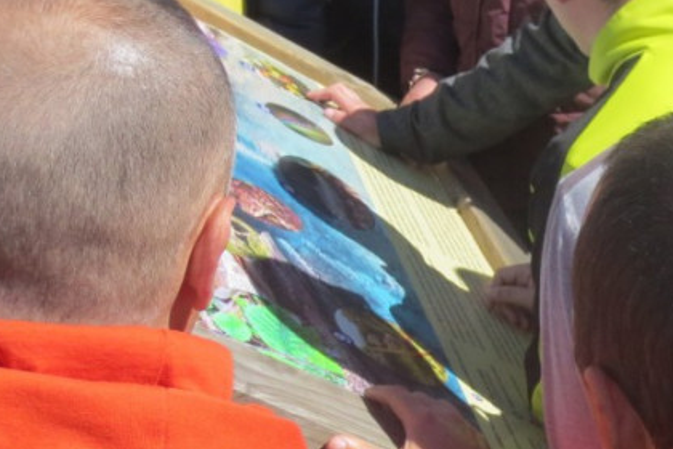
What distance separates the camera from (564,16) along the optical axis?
264cm

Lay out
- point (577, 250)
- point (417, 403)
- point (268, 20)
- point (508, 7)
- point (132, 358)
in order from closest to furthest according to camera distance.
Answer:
1. point (132, 358)
2. point (577, 250)
3. point (417, 403)
4. point (508, 7)
5. point (268, 20)

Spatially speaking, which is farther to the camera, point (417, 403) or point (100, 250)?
point (417, 403)

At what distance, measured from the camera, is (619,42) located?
245cm

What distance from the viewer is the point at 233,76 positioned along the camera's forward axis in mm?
2716

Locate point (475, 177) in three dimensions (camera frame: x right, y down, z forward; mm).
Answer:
(358, -121, 3264)

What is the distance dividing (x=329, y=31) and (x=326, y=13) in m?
0.08

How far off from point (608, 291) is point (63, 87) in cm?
59

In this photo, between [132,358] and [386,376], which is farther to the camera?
[386,376]

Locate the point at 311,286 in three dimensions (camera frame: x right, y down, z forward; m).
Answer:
(-0.04, 0.10, 2.03)

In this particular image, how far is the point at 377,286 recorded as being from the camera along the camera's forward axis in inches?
87.1

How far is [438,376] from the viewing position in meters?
2.02

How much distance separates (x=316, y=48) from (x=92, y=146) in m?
3.35

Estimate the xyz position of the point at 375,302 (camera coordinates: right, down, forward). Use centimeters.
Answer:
(7, 14, 215)

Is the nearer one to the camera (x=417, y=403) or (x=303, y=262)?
(x=417, y=403)

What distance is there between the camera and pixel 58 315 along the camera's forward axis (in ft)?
3.61

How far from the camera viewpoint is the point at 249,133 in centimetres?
242

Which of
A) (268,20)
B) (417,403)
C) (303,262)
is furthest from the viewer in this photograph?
(268,20)

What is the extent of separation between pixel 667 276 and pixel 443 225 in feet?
5.17

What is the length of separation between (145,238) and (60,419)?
23 centimetres

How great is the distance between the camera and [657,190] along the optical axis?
128cm

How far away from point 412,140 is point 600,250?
1.73 metres

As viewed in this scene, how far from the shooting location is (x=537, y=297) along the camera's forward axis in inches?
80.7
